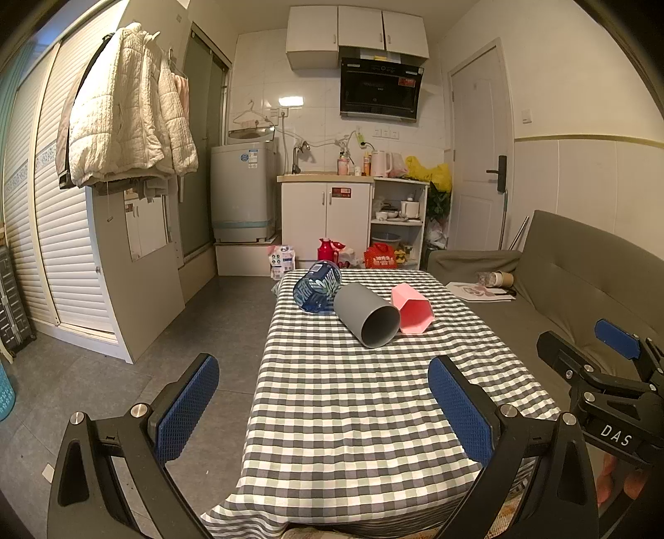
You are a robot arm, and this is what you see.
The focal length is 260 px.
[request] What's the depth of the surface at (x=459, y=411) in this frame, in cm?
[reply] Estimated at 7.7 cm.
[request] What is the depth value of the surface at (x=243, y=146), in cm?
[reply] It's 163.5 cm away.
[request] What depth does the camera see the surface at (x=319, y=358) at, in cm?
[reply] I'd say 34.3 cm.
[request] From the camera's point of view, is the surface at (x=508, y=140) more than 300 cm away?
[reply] no
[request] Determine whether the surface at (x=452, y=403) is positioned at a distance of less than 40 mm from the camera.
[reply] no
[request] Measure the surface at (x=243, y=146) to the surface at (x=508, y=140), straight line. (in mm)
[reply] The distance is about 1858 mm.
